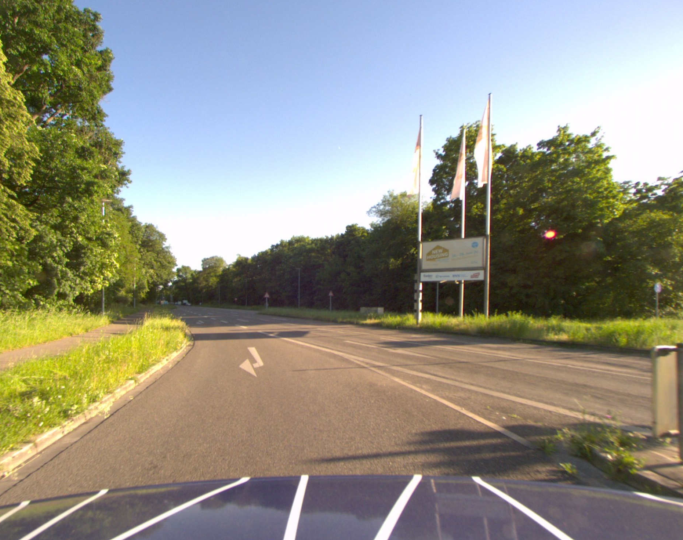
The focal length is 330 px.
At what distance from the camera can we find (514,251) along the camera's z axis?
35182mm

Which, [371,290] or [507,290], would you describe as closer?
[507,290]

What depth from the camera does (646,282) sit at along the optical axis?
28456 millimetres

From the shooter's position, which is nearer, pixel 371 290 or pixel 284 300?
pixel 371 290

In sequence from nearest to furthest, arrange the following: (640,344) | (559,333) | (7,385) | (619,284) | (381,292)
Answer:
(7,385) < (640,344) < (559,333) < (619,284) < (381,292)

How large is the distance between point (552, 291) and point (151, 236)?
77029 mm

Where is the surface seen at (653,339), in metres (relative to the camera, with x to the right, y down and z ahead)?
(8.92, 2.08, 10.59)

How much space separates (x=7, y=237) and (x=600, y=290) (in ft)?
132

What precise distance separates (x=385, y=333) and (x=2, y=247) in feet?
54.9

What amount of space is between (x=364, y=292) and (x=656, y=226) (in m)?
30.4

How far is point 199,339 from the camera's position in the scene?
48.8 feet

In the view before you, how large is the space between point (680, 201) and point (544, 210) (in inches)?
462

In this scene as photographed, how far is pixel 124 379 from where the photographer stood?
19.5 feet

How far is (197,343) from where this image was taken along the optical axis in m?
13.4

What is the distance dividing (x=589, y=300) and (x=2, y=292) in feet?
128

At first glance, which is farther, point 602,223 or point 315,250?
point 315,250

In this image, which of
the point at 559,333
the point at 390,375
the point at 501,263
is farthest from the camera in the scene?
the point at 501,263

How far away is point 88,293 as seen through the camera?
18654mm

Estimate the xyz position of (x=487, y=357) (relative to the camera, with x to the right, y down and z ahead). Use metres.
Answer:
(4.10, 2.54, 9.82)

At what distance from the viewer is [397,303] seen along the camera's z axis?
43817 millimetres

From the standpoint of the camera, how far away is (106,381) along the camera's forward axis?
5283mm

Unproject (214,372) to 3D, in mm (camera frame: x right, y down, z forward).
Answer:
(-3227, 2577, 7898)

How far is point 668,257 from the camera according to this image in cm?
2830
